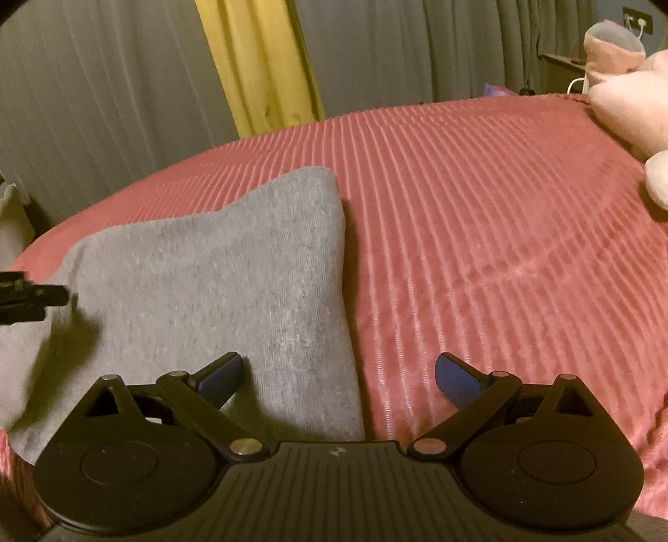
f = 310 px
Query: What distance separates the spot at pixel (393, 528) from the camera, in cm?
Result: The spot at pixel (393, 528) sits about 3.5 centimeters away.
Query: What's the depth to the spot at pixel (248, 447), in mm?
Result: Around 54 millimeters.
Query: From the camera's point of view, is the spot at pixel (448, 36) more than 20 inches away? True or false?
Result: True
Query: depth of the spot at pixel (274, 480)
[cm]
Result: The camera is 4.6 centimeters from the spot at pixel (274, 480).
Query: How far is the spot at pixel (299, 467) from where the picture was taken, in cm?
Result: 5.0 centimeters.
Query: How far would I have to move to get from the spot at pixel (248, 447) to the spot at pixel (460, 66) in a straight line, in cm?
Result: The distance is about 149.3 centimeters.
